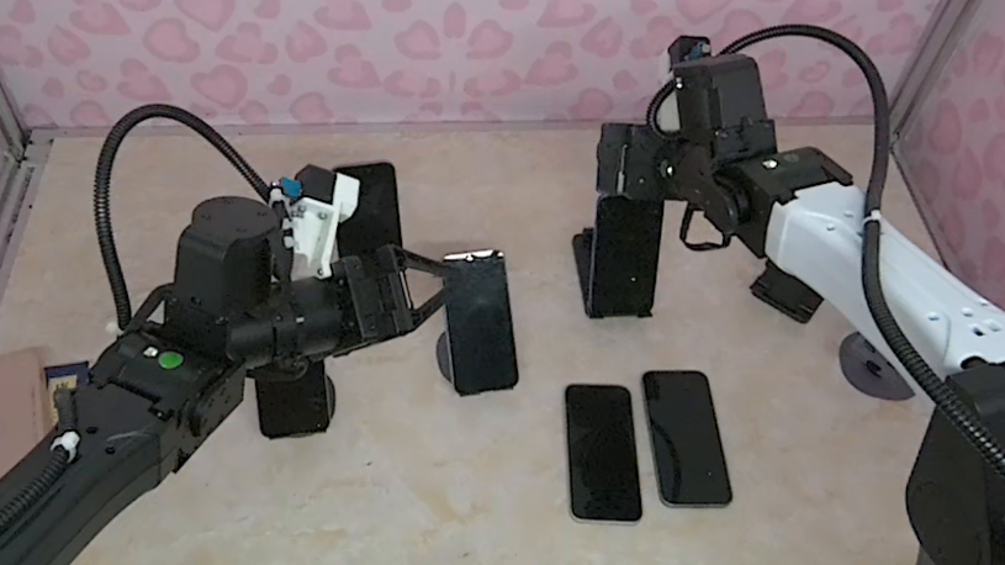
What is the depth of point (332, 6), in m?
1.124
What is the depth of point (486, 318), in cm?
95.9
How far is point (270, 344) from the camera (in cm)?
65.7
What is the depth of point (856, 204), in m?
0.627
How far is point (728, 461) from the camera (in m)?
0.926
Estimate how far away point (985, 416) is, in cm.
47.8
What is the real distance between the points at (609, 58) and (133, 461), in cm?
84.7
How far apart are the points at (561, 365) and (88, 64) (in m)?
0.696
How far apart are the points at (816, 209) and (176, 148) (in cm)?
84.4
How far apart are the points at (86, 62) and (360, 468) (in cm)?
62.1
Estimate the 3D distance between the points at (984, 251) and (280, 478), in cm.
87.1
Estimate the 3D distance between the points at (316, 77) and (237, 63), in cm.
10.2
